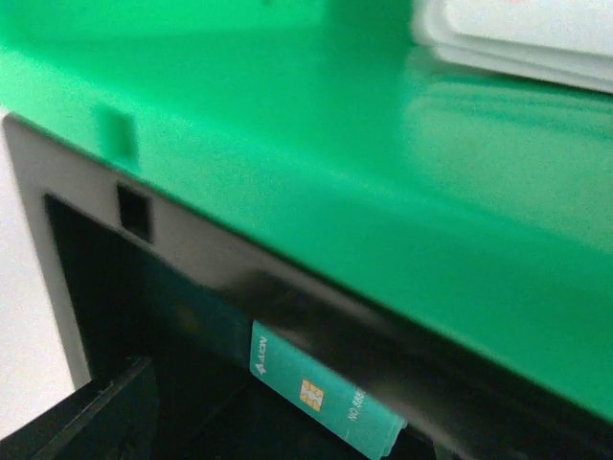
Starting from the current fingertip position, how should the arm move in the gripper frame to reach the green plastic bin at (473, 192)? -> 1.6 cm right, then 5.8 cm up, then 3.5 cm back
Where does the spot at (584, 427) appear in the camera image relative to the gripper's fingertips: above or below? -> below
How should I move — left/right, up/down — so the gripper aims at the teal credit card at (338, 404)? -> 1.5 cm right, then 3.7 cm down
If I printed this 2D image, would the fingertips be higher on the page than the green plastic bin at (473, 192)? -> no
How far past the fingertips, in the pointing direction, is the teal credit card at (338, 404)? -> ~2.6 cm
